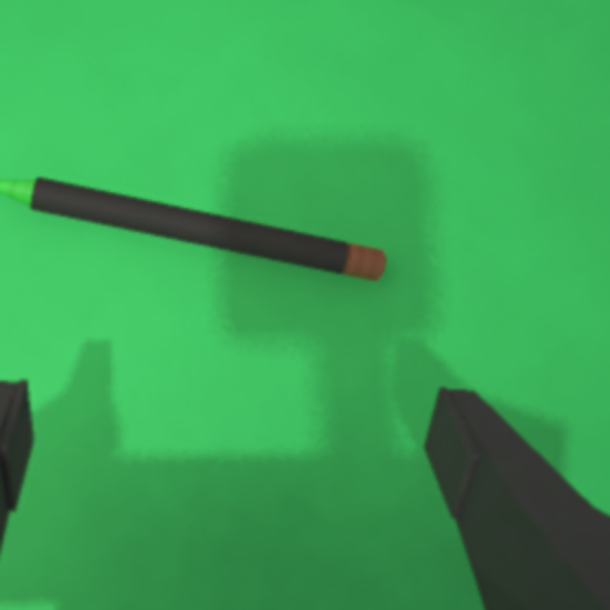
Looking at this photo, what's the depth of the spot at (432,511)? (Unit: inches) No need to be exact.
8 inches.

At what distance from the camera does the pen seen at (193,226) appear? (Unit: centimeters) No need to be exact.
19 centimeters.

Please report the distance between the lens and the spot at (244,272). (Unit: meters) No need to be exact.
0.20 meters.

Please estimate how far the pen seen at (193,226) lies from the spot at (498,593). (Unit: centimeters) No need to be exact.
12 centimeters.

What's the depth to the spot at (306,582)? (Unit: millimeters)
183 millimeters.

